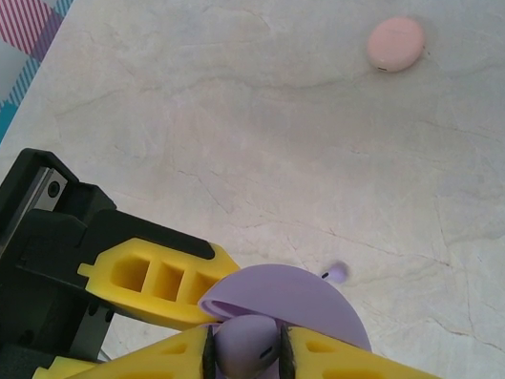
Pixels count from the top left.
<question>In three-dimensional space, how far apart are the lid @ (307, 301) and the pink round disc @ (396, 43)? (in cm)</question>
<answer>31.8</answer>
<question>Which is further off, the lilac earbud or the pink round disc?</question>
<answer>pink round disc</answer>
<question>how wide the pink round disc is? (in cm)</question>
<answer>4.9</answer>
